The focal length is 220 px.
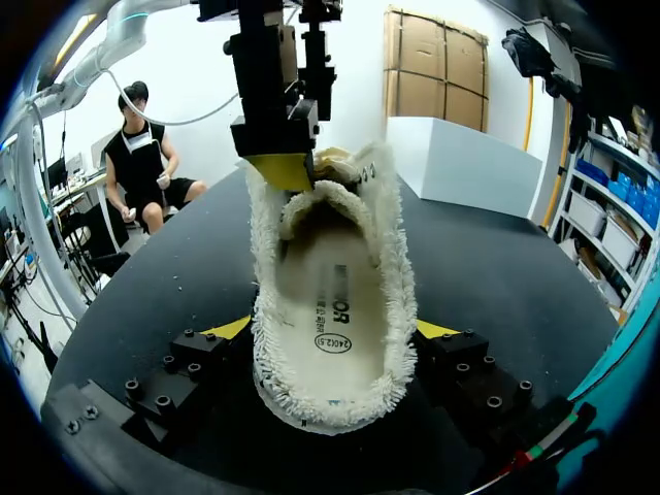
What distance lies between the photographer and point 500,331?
4.72 inches

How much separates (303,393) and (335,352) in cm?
2.9

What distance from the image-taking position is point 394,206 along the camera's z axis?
101 millimetres

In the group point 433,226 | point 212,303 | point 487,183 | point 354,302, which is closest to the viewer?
point 354,302

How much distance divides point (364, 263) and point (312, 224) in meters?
0.046

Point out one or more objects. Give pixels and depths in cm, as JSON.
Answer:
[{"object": "insole", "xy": [335, 303], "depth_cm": 11.6}]

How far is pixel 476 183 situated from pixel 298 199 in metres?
0.355

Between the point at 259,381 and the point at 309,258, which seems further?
the point at 309,258

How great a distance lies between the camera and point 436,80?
3.347 feet

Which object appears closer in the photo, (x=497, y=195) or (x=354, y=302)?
(x=354, y=302)

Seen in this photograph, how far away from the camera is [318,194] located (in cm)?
11.5

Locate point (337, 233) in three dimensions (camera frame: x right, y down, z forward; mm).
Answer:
(5, -7, 151)

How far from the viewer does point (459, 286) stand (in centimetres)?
16.6

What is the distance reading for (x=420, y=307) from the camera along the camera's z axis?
0.146 metres

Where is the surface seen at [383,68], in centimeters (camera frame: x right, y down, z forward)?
(36.3, -120.7, 110.3)

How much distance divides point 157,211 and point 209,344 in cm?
121.8

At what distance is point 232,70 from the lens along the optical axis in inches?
43.21

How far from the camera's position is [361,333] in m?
0.099
